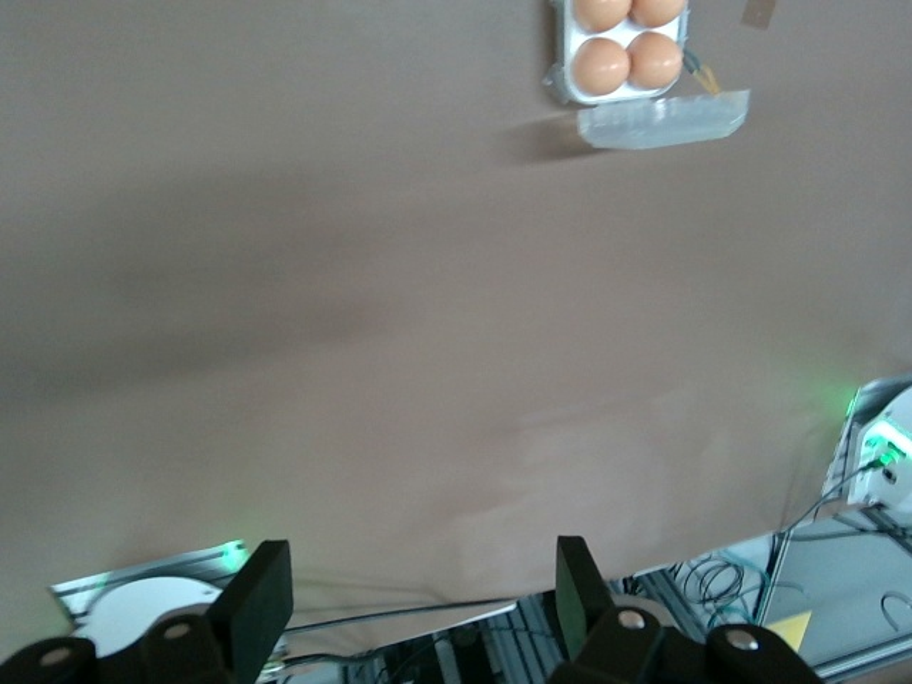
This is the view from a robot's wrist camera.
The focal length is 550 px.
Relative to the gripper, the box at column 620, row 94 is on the right.
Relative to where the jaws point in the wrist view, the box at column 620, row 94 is 24.3 cm up.
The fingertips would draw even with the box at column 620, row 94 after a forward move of 30.5 cm.
